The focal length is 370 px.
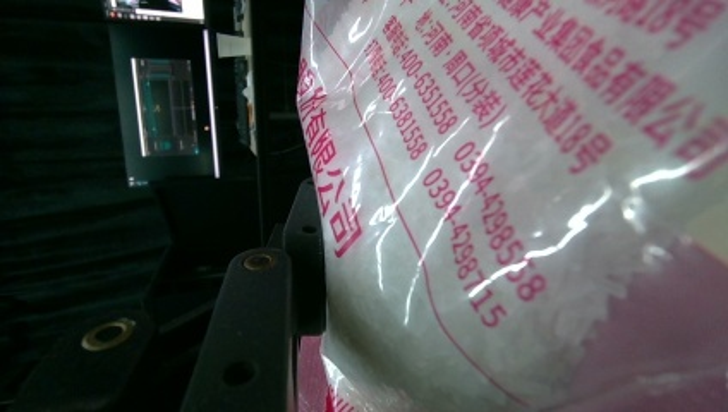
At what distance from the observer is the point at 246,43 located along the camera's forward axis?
1.195 meters

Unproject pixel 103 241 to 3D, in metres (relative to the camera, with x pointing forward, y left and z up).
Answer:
(1.796, 1.257, -0.176)

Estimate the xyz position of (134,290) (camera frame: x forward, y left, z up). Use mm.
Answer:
(1892, 1165, -441)

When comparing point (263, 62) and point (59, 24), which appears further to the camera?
point (59, 24)

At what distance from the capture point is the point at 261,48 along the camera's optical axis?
3.731 ft

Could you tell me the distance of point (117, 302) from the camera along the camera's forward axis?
73.95 inches

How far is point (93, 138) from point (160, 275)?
0.718 m

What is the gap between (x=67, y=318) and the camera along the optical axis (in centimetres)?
182.1

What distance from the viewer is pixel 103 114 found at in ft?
5.505

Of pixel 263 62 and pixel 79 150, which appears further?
pixel 79 150

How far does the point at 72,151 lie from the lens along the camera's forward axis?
1.678m

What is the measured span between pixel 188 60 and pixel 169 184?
0.522m

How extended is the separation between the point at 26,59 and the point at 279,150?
3.752 ft

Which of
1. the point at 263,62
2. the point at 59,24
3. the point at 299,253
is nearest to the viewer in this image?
the point at 299,253

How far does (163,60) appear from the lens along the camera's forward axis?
4.884ft

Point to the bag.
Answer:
(517, 172)

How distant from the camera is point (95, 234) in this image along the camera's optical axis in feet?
5.832

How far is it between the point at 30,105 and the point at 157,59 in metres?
0.643
